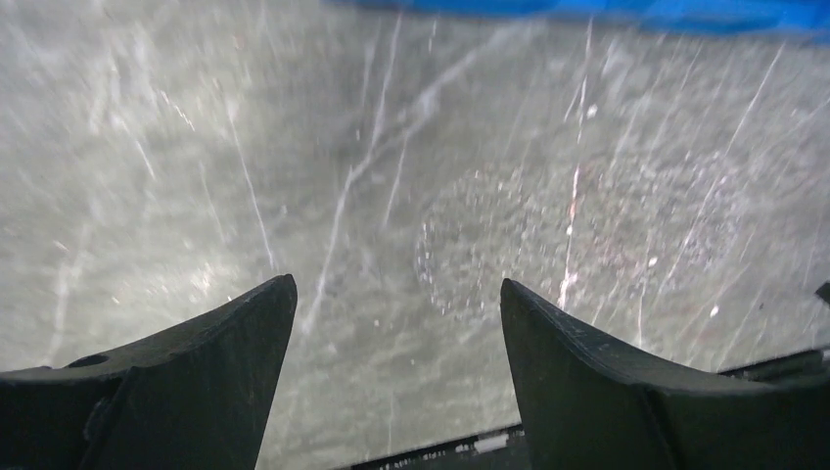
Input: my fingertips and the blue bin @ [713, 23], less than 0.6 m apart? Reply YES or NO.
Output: YES
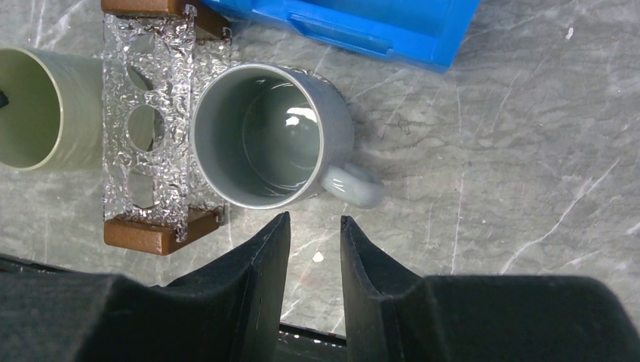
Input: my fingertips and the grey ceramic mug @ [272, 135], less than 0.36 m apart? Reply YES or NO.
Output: YES
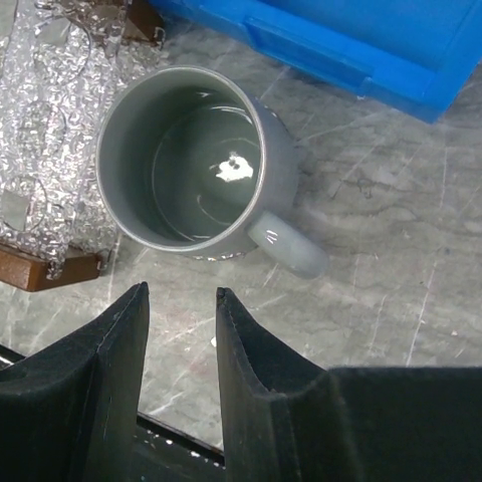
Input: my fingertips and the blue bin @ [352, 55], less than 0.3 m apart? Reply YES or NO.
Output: YES
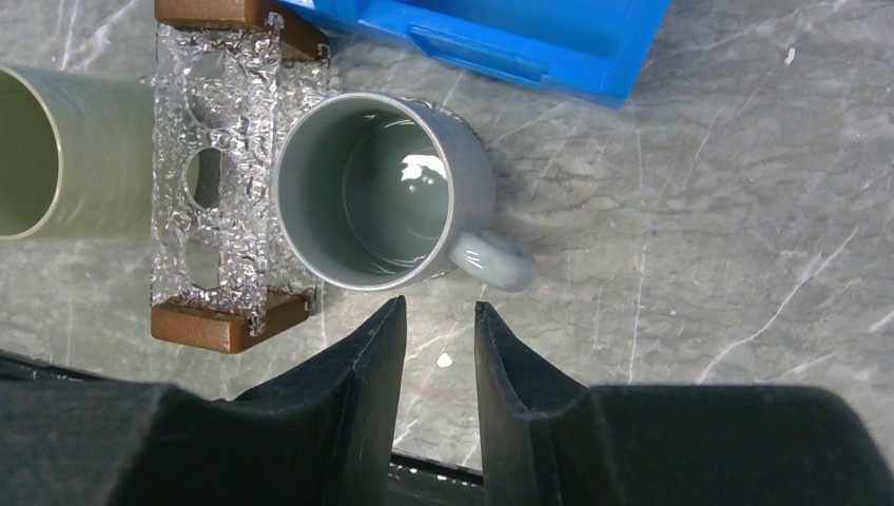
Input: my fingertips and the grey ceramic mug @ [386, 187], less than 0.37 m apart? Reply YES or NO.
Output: YES
